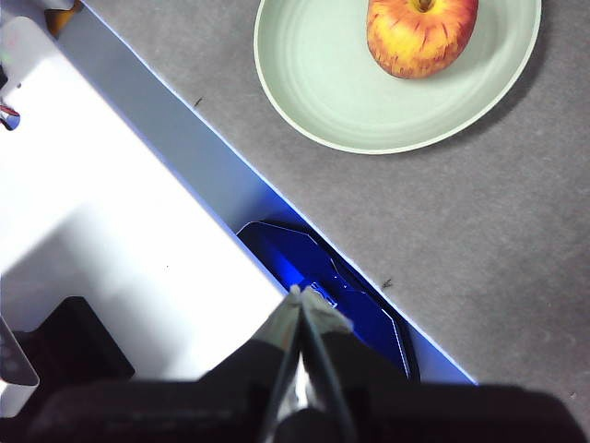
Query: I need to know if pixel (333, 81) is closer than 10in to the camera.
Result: no
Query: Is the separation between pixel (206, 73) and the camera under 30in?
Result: yes
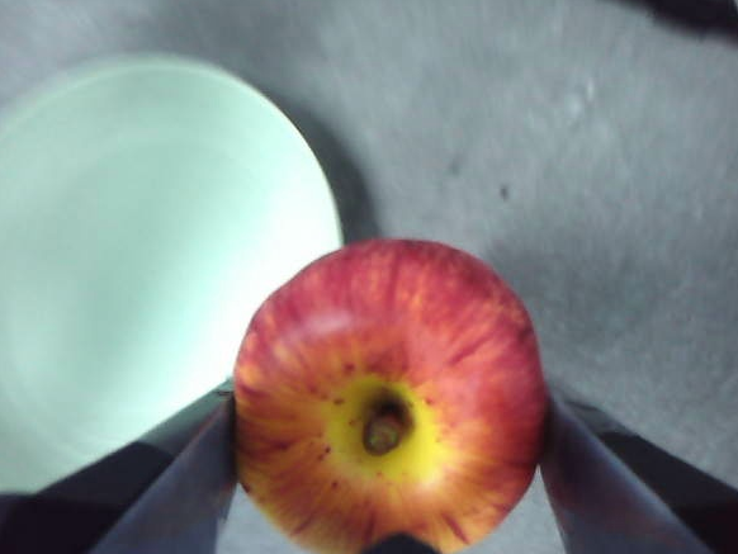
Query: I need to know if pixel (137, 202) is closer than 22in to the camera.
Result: yes
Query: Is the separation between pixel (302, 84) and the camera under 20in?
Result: yes
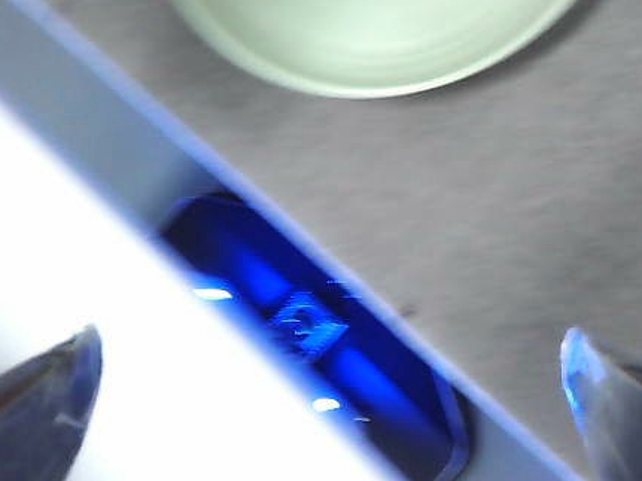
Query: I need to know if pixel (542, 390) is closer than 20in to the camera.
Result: yes
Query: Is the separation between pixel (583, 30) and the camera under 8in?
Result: no
